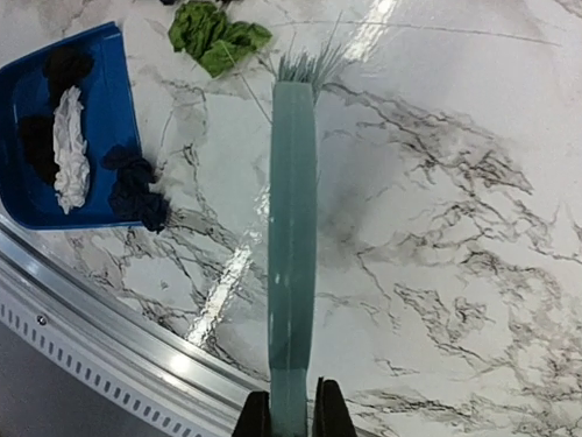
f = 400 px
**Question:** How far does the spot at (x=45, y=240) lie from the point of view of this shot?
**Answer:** 10.7 in.

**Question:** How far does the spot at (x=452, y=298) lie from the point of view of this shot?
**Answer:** 9.3 in.

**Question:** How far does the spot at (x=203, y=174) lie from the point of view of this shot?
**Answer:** 9.2 in.

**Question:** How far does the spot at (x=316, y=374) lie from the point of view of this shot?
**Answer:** 10.7 in.

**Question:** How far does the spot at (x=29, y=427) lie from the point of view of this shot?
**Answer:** 15.2 in.

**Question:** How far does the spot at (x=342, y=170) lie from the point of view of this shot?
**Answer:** 8.7 in.

